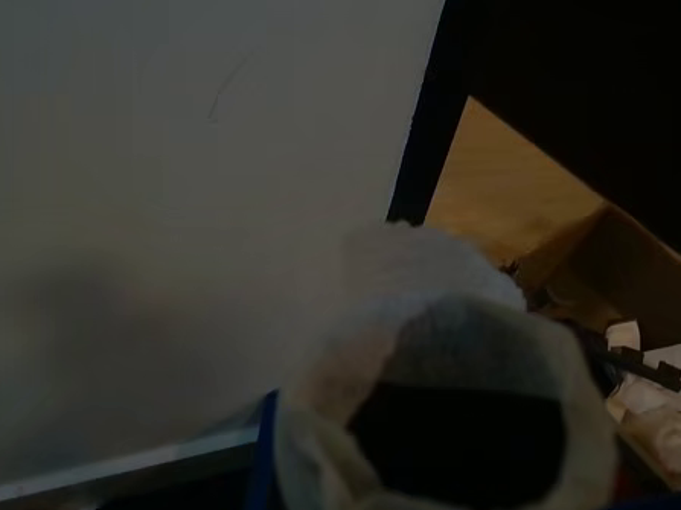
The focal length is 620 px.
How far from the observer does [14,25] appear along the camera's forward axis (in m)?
0.261

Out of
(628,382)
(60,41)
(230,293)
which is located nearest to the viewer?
(60,41)

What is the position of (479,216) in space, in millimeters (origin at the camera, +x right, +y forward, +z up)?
(231, 1028, 64)

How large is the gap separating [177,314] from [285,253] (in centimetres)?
9.3

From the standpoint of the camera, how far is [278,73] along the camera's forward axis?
31.9 cm

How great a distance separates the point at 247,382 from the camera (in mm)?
578

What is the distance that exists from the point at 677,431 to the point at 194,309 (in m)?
0.590

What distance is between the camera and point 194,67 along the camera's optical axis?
30.2 cm

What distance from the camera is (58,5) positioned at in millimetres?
260

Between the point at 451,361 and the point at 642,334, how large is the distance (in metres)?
0.905

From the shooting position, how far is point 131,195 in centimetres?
35.3

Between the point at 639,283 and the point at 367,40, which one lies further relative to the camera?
the point at 639,283

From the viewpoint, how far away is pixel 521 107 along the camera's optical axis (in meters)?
1.141

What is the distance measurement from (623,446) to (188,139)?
0.601 meters

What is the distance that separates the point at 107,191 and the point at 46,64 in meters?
0.083

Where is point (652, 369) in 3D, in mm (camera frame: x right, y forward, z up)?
(403, 781, -147)

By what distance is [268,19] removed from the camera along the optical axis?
293 mm

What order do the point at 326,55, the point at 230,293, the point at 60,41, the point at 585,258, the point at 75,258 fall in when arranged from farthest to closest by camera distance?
the point at 585,258, the point at 230,293, the point at 75,258, the point at 326,55, the point at 60,41

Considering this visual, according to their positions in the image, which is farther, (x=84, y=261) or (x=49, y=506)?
(x=49, y=506)

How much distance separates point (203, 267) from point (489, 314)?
0.343 meters

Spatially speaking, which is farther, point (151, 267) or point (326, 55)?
point (151, 267)

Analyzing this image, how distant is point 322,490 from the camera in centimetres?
7.4

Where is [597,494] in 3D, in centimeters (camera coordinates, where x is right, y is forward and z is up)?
(3.6, 8.4, -3.3)
